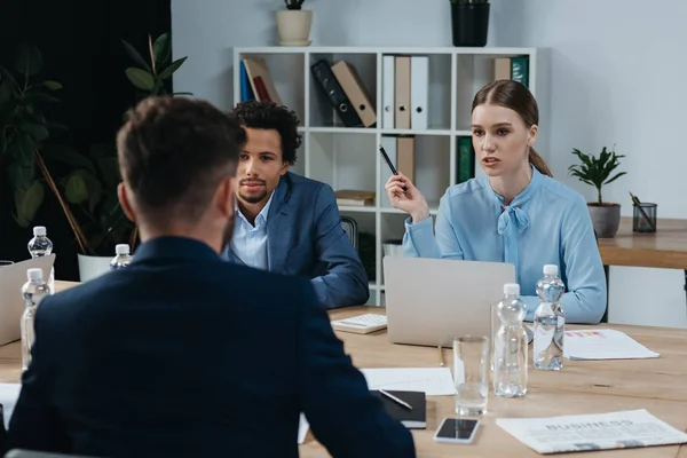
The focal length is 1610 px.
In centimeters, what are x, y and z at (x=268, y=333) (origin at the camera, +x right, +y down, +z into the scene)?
(-9, 13, 201)

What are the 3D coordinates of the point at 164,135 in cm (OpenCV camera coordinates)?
(-23, -12, 205)

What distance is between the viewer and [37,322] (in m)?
2.12

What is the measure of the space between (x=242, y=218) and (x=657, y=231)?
2.33 m

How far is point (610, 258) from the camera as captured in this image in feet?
19.1

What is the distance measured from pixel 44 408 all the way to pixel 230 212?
1.18 feet

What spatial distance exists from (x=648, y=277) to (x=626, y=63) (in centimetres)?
96

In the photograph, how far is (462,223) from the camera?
4.52 meters

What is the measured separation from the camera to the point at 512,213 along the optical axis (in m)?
4.38

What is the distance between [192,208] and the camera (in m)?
2.09

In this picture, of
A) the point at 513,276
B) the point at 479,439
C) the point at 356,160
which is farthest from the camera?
the point at 356,160

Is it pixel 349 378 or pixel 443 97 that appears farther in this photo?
pixel 443 97

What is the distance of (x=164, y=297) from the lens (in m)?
2.01

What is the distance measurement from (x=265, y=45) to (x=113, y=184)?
1147 millimetres

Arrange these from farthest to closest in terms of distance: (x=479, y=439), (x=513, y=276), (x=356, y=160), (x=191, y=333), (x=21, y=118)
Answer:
(x=356, y=160) > (x=21, y=118) > (x=513, y=276) > (x=479, y=439) > (x=191, y=333)

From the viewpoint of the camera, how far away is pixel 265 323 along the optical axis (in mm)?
2008

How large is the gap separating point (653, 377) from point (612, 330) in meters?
0.61

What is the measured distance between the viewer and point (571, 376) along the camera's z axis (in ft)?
10.8

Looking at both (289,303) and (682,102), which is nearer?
(289,303)

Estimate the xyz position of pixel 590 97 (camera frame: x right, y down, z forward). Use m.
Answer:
(1.08, -0.58, 7.05)

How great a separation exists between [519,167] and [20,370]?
1608mm

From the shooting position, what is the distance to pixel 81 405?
2.04 metres
